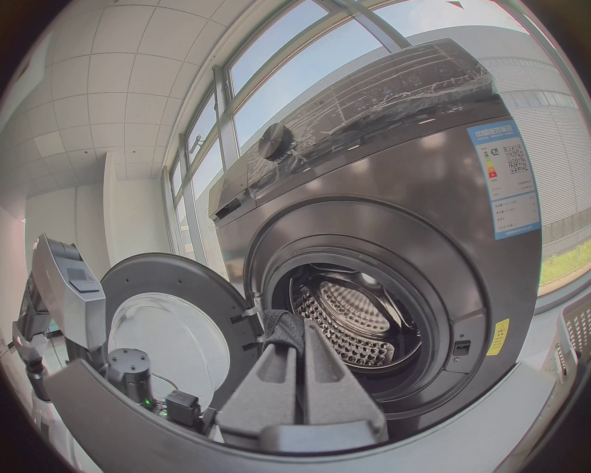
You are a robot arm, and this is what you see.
Prompt: depth from camera for the open door at pixel 166,321
Use cm. Tell me briefly.
Response: In this image, the depth of the open door at pixel 166,321 is roughly 25 cm.

Prompt: Given 4.3 cm, is the cloth at pixel 280,323 nearer the camera than that?
Response: no

Prompt: Which is nearer to us in this shot, pixel 194,300 or pixel 356,146? Tell me briefly.
Response: Weighing pixel 194,300 against pixel 356,146 for camera distance, the nearer is pixel 356,146.

Prompt: Distance from camera to pixel 404,246: does it exceed 10 cm?
Response: yes

Prompt: between pixel 299,252 and pixel 164,224 which is further from camera
Tell me briefly.
Response: Of pixel 299,252 and pixel 164,224, the one farther from the camera is pixel 164,224.

